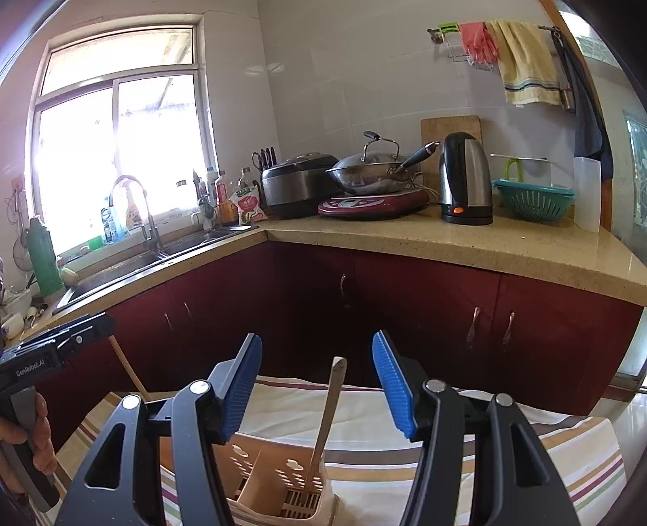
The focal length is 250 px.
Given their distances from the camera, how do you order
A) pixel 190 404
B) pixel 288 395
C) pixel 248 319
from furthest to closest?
1. pixel 248 319
2. pixel 288 395
3. pixel 190 404

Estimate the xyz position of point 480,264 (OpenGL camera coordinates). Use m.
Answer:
(0.301, 0.023, -0.381)

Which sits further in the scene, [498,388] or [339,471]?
[498,388]

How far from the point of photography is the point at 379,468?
0.246 meters

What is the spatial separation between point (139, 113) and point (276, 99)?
889 millimetres

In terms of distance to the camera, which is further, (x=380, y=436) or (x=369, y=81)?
(x=369, y=81)

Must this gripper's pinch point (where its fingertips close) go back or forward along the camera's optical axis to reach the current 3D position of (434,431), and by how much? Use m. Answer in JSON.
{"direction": "back", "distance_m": 0.075}

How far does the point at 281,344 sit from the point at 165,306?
496mm

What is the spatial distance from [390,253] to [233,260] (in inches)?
19.72

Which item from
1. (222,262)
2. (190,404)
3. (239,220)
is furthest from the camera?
(239,220)

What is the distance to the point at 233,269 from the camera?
2.561 ft

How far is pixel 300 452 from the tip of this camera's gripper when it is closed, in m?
0.115

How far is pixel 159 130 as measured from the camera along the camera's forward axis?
1023mm

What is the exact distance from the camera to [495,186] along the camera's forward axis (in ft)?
1.779

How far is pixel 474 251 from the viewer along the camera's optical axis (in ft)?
1.253

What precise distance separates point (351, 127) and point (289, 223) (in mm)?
656

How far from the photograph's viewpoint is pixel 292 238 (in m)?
0.761

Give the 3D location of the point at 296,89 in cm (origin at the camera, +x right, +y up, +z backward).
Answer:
(-11.5, 113.7, -118.4)

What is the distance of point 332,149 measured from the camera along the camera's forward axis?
3.967 ft

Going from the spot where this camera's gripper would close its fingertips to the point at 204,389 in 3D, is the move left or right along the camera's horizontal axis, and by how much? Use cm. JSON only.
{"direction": "left", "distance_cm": 3.8}

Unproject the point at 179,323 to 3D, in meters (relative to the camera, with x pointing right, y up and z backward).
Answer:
(-0.415, -0.142, -0.666)

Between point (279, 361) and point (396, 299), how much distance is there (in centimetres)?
61.2

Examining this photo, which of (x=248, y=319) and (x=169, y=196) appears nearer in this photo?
(x=248, y=319)

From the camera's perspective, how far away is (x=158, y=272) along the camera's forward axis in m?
0.596

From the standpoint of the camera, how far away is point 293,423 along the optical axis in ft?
1.163

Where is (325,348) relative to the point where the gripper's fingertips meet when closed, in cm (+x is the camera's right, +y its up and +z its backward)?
(3.4, -21.8, -73.5)

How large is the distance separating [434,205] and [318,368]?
77.3 cm
